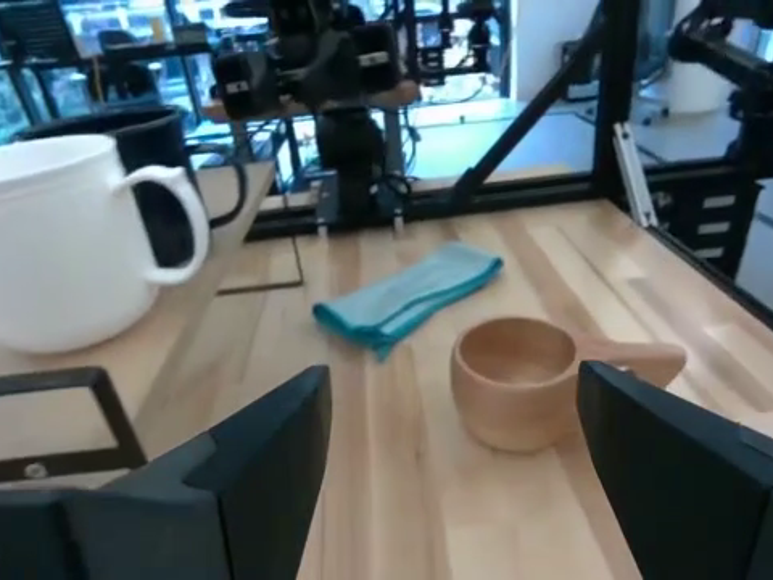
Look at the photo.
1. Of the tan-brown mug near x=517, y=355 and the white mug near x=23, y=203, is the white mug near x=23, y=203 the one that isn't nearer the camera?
no
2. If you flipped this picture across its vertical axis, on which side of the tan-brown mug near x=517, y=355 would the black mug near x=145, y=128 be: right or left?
right
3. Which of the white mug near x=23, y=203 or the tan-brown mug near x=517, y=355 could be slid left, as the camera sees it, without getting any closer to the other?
the white mug
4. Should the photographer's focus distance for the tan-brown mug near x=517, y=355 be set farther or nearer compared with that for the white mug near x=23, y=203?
farther
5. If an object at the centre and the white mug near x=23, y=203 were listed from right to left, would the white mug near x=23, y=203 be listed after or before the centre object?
after
